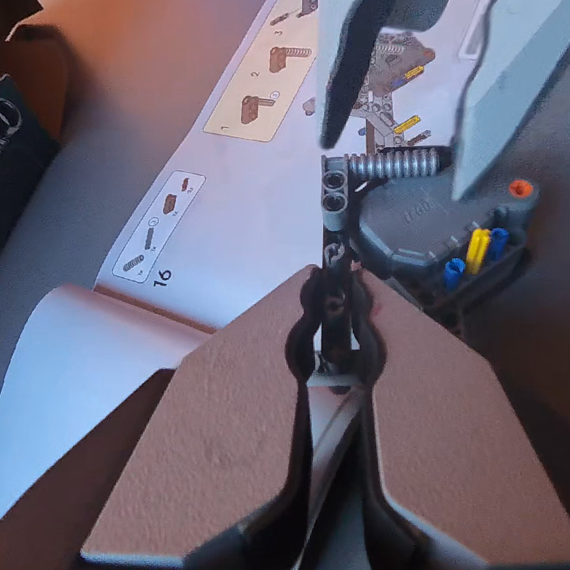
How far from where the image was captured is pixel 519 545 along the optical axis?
61 mm

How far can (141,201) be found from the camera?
23.6 centimetres

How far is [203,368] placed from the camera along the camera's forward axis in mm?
97

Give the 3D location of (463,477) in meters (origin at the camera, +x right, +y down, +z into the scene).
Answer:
(0.027, 0.028, 0.070)

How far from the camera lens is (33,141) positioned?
0.852ft

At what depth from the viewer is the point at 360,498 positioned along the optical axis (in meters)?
0.15

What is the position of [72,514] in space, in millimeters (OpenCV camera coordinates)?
(-28, 31, 71)

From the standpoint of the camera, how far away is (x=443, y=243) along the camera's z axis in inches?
5.42

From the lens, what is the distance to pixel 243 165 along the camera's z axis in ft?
0.74

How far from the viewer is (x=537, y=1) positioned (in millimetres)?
116

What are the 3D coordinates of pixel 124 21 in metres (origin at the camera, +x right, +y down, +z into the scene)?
(-0.085, -0.144, 0.308)

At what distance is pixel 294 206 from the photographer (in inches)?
8.14
